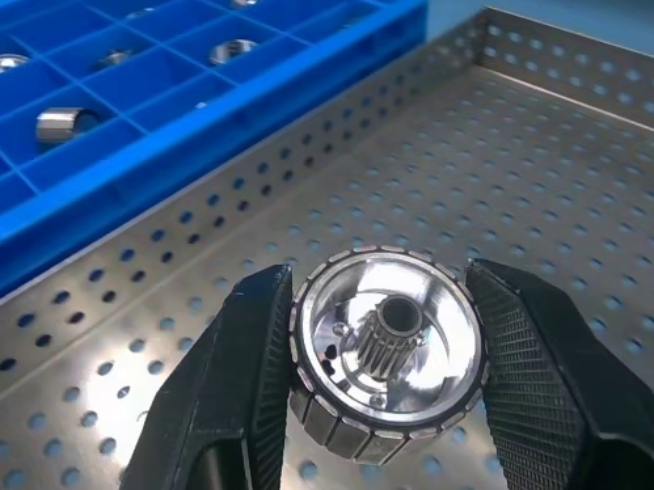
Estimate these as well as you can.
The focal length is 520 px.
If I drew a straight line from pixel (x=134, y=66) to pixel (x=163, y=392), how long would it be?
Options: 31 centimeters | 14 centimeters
31 centimeters
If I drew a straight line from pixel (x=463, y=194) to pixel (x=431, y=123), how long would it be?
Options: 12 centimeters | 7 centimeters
7 centimeters
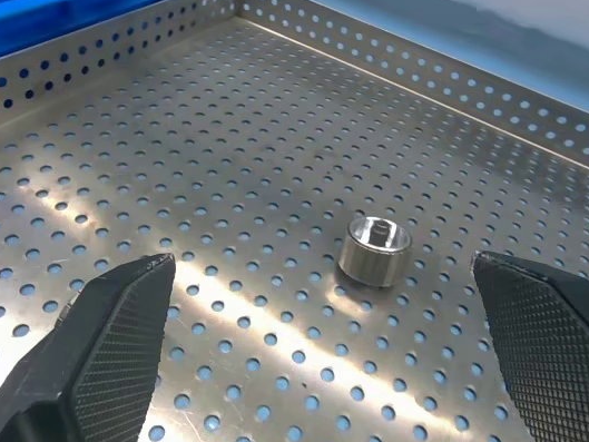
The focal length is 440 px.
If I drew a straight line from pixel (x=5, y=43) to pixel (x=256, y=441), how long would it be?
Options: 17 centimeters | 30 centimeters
30 centimeters
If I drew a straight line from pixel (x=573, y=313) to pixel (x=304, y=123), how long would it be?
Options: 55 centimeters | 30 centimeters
30 centimeters
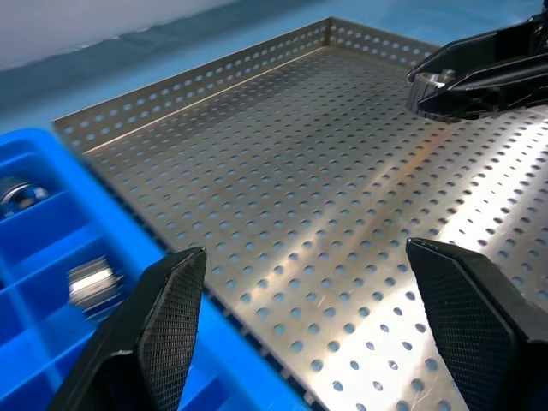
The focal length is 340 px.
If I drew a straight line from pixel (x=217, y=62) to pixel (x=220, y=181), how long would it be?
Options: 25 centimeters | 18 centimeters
18 centimeters
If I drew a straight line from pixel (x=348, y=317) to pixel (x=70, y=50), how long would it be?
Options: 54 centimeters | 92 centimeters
54 centimeters
